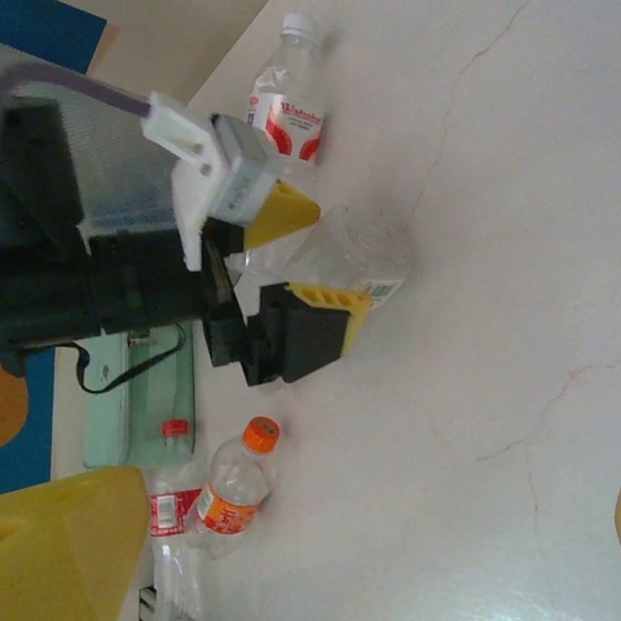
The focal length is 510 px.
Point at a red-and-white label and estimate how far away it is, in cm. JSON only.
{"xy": [168, 507], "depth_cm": 56.3}
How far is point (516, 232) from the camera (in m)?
0.30
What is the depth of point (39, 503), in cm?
7.5
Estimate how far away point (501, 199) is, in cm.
30.5
